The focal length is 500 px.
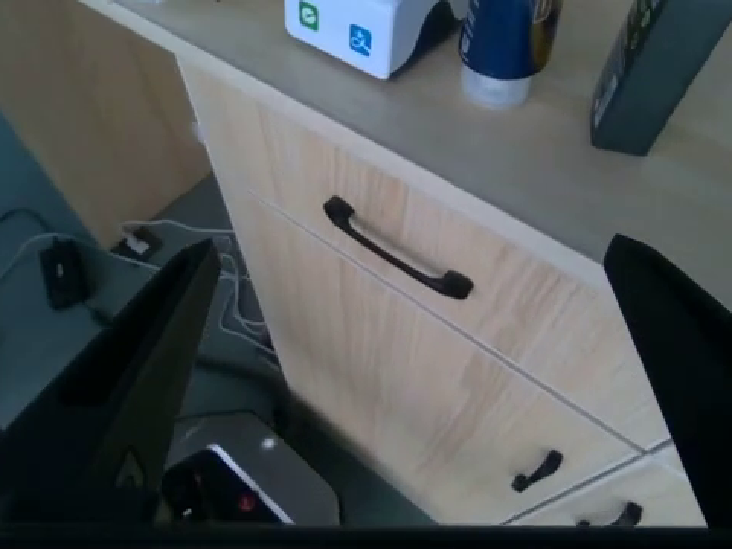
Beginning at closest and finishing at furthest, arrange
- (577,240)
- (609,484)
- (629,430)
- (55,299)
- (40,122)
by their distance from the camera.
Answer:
1. (577,240)
2. (629,430)
3. (609,484)
4. (40,122)
5. (55,299)

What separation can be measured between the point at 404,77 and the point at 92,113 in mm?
1155

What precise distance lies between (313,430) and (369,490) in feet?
0.655

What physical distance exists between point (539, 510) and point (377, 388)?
0.251 m

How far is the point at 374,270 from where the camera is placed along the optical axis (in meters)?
0.399

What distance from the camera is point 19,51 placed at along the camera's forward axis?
1.030 meters

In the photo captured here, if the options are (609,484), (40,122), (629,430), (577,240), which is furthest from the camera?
(40,122)

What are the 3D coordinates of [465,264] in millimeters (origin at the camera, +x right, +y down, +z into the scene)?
(62, -6, 314)

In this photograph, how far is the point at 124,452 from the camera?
0.077m

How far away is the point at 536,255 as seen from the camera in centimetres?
26.9

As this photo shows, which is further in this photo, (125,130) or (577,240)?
(125,130)

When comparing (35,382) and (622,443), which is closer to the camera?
(622,443)

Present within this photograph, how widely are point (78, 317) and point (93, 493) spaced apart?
1.525m

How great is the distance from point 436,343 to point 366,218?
0.455ft

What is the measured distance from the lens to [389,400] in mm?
682

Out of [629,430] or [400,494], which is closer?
[629,430]

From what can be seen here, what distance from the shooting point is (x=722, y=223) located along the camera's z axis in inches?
10.95

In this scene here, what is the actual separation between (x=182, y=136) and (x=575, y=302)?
142.3 centimetres

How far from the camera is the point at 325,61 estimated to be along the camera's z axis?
347 millimetres

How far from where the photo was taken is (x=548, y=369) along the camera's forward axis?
0.340 m

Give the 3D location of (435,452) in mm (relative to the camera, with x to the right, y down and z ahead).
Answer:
(101, 264, 734)

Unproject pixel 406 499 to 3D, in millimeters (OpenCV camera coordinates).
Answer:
(92, 530, 1164)

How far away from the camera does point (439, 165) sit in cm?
29.9
